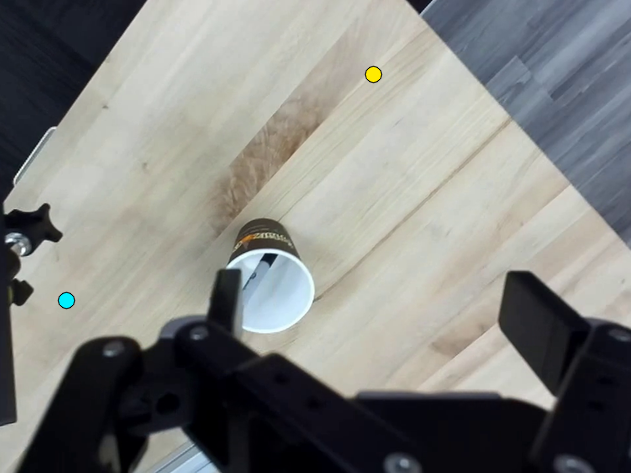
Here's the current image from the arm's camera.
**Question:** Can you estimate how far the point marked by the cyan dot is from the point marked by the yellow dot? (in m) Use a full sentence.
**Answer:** The distance from the point marked by the yellow dot to the point marked by the cyan dot is 0.420m.

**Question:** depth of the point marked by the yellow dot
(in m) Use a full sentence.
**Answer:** The camera is separated from the point marked by the yellow dot by 0.477m.

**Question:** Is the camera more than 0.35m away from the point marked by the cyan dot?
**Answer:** yes

